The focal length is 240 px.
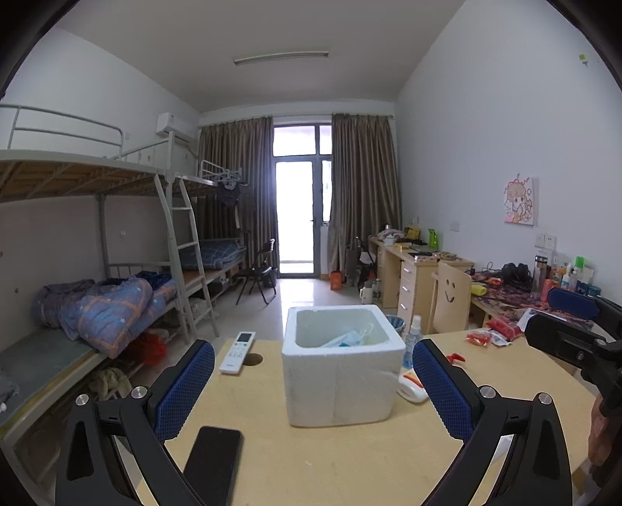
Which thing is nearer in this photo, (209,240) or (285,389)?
(285,389)

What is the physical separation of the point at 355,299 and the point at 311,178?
208.0 centimetres

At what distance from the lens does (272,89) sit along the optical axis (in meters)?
2.905

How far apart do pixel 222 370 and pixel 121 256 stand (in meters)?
2.508

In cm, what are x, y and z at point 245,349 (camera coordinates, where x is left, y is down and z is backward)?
(17.0, 19.7, -56.2)

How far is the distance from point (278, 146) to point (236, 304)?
8.650 ft

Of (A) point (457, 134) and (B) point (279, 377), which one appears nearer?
(B) point (279, 377)

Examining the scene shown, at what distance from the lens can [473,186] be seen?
62.18 inches

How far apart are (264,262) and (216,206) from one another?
136.1 cm

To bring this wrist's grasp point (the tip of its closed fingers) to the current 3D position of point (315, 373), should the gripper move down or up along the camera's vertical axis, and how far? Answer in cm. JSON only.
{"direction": "down", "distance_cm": 10.8}

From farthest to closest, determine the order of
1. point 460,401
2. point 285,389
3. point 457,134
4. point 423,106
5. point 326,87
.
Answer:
point 326,87 → point 423,106 → point 457,134 → point 285,389 → point 460,401

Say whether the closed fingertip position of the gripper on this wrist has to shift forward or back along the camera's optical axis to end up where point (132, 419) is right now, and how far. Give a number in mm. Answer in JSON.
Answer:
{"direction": "back", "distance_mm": 83}

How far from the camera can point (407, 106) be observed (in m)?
2.670

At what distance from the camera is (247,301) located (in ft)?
9.765

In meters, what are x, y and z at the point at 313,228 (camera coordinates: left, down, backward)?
(-0.002, -0.691, -3.877)

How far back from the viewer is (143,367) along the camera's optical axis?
141.6cm

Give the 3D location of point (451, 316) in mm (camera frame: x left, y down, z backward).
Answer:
(-722, 238, -1090)

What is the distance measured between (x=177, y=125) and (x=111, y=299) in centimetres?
283.0

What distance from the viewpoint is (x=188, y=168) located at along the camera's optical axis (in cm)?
332.6

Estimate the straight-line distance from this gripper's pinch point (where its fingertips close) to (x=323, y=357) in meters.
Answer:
0.194

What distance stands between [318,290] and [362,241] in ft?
3.067

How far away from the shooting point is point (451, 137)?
1.773 m

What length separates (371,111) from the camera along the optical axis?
10.759 feet

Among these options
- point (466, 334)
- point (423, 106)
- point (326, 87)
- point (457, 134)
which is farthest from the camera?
point (326, 87)

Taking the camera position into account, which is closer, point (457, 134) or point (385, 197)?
point (457, 134)

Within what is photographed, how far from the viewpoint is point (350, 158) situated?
3.428 meters

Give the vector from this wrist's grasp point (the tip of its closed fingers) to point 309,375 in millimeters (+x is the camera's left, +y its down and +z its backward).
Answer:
(4, 111, -182)
